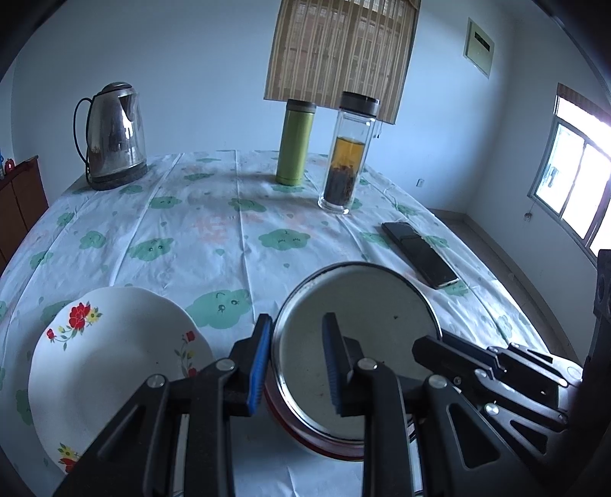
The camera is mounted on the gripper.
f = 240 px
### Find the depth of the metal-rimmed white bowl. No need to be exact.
139 mm.

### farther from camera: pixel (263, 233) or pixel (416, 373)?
That's pixel (263, 233).

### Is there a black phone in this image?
yes

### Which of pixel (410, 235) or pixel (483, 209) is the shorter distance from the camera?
Pixel (410, 235) is nearer the lens.

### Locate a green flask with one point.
(296, 143)

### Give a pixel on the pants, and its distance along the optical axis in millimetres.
I don't see the pants anywhere in the frame.

